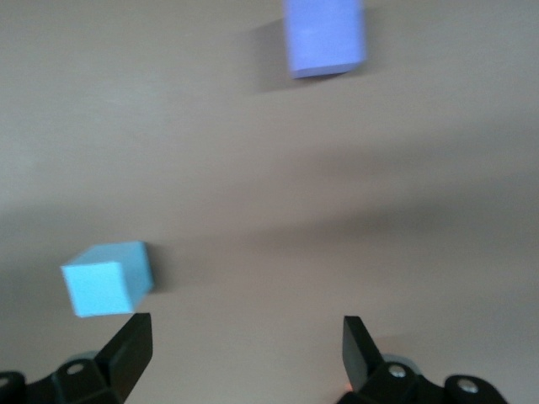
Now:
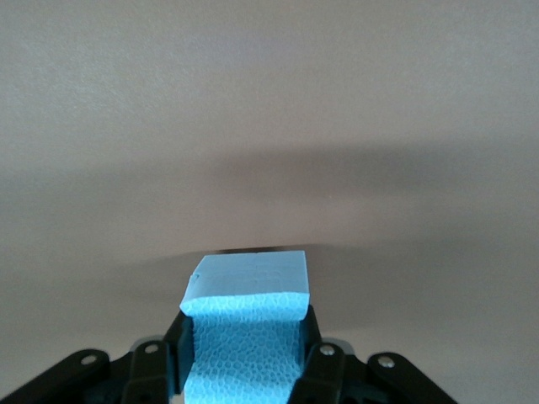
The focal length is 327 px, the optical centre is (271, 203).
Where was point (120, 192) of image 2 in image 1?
[281, 197]
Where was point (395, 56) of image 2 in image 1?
[427, 107]
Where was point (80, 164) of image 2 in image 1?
[259, 184]
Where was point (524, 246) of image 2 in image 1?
[518, 204]
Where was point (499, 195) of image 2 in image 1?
[498, 175]
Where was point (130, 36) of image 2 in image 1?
[285, 116]
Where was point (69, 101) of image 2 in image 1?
[254, 152]
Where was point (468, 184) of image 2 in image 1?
[478, 171]
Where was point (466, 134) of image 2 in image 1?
[473, 143]
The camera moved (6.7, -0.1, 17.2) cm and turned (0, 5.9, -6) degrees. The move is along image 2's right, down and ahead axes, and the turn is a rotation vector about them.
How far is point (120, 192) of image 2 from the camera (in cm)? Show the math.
In image 1: (281, 197)
Lens distortion: small
Corrected for the turn = (281, 197) rotated by (0, -5.9, 6) degrees = (248, 196)
Parallax in x = 248 - 120 = 128 px
Pixels from centre = 248 - 271 = -23 px
Depth = (focal length * move right - pixels from centre * move ahead) / parallax = (327 * 6.7 - (-23) * 17.2) / 128 = (2190.9 - (-395.6)) / 128 = 2586.5 / 128 = 20.2 cm
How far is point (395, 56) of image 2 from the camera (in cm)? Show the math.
In image 1: (427, 107)
Lens distortion: small
Corrected for the turn = (427, 107) rotated by (0, -5.9, 6) degrees = (396, 126)
Parallax in y = 126 - 56 = 70 px
Pixels from centre = 126 - 203 = -77 px
Depth = (focal length * move down - pixels from centre * move ahead) / parallax = (327 * (-0.1) - (-77) * 17.2) / 70 = (-32.7 - (-1324.4)) / 70 = 1291.7 / 70 = 18.5 cm
